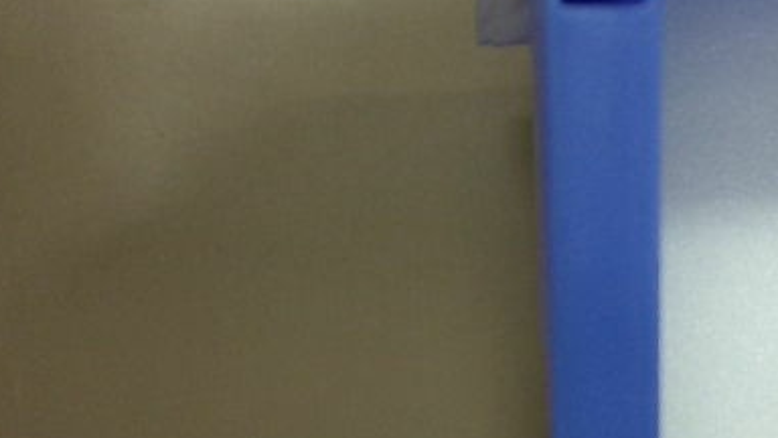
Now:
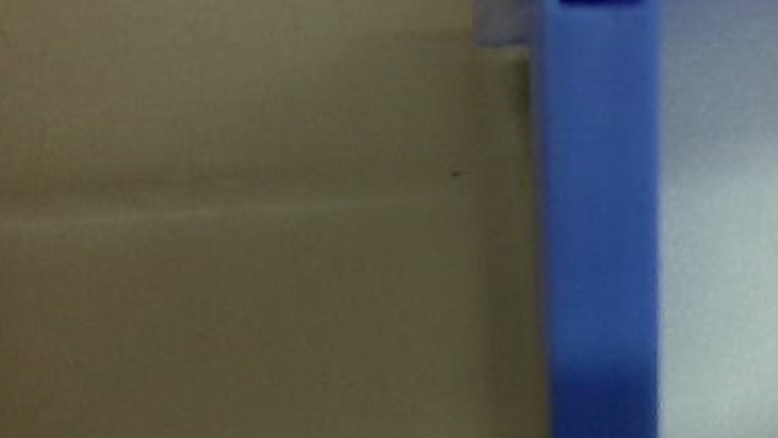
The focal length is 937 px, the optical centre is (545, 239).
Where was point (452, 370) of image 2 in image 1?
[509, 154]
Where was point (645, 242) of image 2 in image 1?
moved
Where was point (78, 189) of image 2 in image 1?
out of view
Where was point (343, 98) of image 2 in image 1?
out of view
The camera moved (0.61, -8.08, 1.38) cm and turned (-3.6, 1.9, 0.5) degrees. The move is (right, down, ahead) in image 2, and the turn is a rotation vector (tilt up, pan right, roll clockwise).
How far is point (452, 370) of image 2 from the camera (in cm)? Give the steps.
Match in image 1: (509, 154)
Lens distortion: small
With the camera's turn undone = (509, 154) rotated by (3.6, -1.9, -0.5) degrees = (476, 94)
Disparity in y = 94 - 370 = -276 px
Pixels from centre = 94 - 239 = -145 px
Depth = (focal length * move down - pixels from centre * move ahead) / disparity = (937 * (-8.08) - (-145) * 1.38) / (-276) = (-7570.96 - (-200.1)) / (-276) = -7370.86 / (-276) = 26.7 cm
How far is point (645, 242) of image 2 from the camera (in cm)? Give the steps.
Match in image 1: it moved, so can't triangulate
Depth by eye ~ 10.3 cm
